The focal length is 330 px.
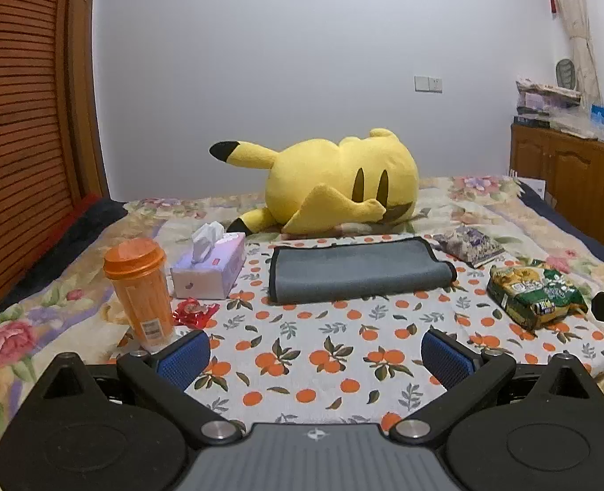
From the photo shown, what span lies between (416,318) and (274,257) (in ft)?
0.931

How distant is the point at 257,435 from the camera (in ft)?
0.189

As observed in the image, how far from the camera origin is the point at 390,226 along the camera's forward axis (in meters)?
0.834

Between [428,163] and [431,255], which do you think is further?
[428,163]

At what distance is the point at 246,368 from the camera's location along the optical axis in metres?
0.369

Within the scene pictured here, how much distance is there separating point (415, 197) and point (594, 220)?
1115mm

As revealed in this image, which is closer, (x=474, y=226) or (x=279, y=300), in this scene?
(x=279, y=300)

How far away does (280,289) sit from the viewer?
1.617 ft

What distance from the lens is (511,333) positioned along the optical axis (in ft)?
1.209

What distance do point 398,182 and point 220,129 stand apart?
1.315 m

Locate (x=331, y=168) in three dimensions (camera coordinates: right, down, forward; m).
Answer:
(0.070, -0.185, 0.774)

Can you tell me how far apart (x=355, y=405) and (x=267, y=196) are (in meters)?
0.601

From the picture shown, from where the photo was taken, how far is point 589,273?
20.42 inches

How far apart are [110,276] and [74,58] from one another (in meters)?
1.845

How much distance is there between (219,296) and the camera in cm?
51.4

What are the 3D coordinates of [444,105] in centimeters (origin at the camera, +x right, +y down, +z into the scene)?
(83.2, -83.8, 170.1)

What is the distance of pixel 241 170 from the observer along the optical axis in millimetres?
1852

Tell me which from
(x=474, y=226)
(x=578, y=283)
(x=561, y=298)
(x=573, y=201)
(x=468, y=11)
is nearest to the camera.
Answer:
(x=561, y=298)

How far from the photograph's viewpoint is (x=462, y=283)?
51.2 cm

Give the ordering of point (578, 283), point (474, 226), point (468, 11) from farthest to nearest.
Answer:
point (468, 11)
point (474, 226)
point (578, 283)

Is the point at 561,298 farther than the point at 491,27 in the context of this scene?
No

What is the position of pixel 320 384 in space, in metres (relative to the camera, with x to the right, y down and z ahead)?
(0.020, 0.152, 0.340)

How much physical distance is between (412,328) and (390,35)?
1.765 metres
